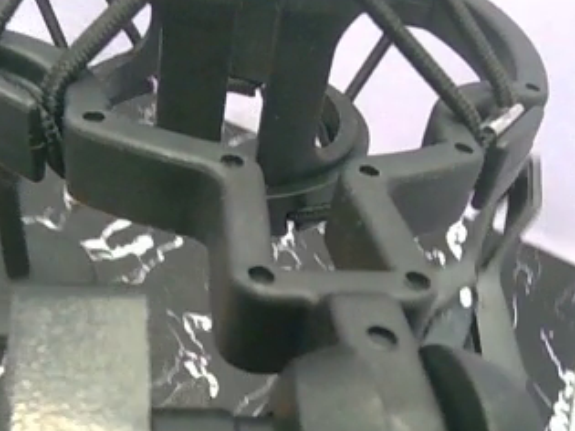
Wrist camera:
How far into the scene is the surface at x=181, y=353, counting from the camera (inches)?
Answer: Approximately 19.7 inches
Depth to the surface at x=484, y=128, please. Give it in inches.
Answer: Approximately 5.2 inches
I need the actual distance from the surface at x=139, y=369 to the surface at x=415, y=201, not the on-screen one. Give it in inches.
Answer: Approximately 2.7 inches
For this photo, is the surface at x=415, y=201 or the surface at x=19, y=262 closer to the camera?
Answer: The surface at x=415, y=201
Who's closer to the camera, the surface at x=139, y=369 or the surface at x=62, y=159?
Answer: The surface at x=139, y=369
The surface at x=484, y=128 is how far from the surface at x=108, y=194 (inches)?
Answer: Approximately 2.6 inches
